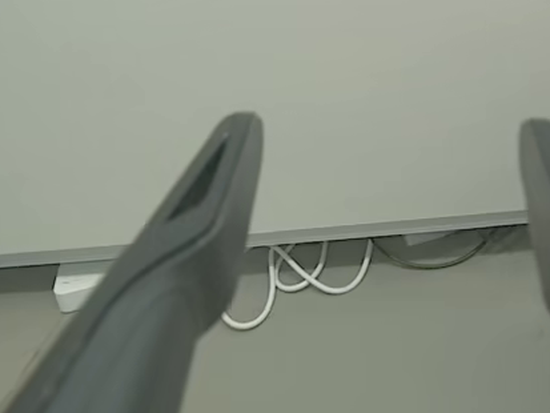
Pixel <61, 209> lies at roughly 868mm from the camera.
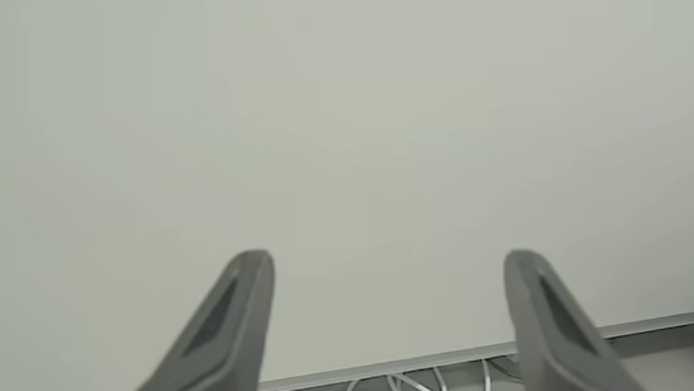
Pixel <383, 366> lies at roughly 766mm from the camera.
